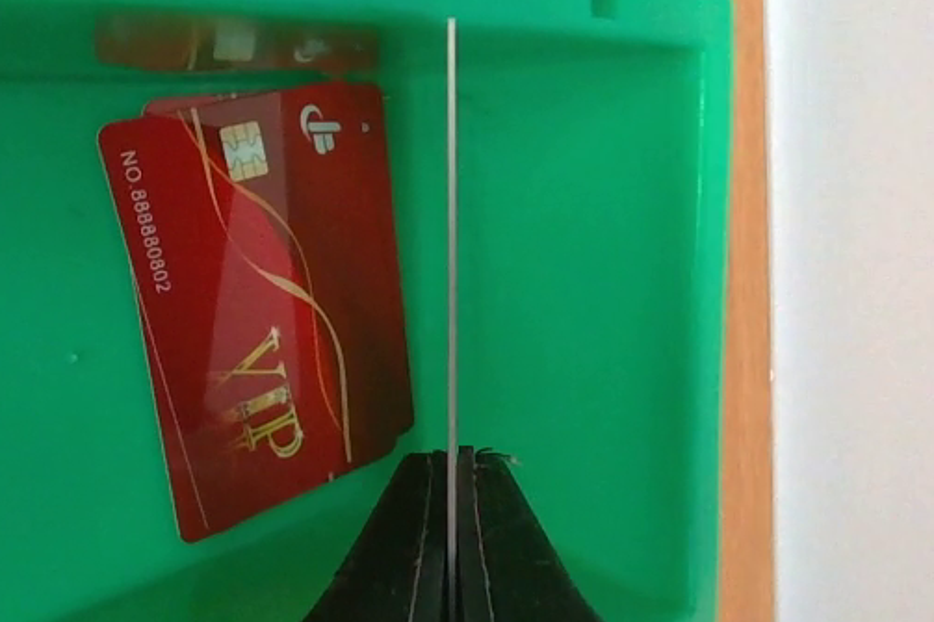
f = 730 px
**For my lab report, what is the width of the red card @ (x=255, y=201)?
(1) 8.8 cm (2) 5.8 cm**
2

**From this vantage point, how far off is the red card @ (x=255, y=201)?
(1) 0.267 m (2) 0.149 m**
2

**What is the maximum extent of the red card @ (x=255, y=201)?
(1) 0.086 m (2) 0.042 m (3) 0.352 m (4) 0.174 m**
1

